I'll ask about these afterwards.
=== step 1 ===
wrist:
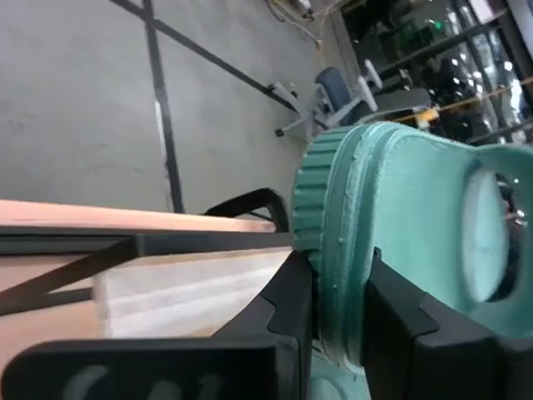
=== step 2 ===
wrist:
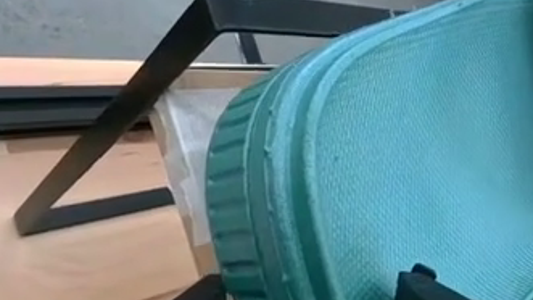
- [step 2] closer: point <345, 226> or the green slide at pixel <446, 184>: Point <345, 226>.
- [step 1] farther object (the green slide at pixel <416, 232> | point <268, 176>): Point <268, 176>.
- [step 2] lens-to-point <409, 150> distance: 5 in.
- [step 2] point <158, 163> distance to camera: 12 in.
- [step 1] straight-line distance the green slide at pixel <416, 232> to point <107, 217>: 12 in.
